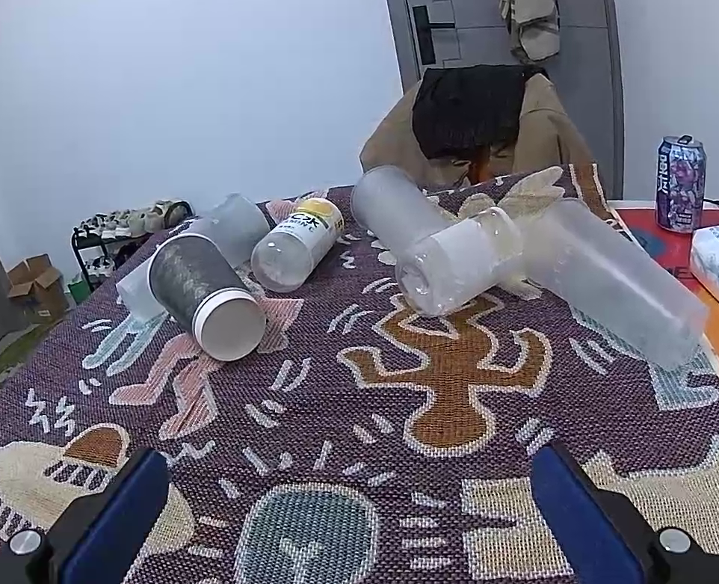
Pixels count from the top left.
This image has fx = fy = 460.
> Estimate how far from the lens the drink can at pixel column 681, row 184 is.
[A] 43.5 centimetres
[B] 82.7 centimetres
[A]
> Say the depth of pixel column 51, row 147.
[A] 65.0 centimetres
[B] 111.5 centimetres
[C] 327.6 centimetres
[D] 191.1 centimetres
[D]
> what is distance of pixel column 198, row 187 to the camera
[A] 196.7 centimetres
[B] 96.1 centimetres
[A]
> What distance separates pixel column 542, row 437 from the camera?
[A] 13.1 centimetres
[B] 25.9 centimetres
[B]
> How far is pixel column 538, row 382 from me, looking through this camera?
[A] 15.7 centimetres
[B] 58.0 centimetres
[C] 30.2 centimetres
[C]
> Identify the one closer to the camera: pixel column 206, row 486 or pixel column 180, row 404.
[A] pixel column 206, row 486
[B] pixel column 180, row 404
[A]
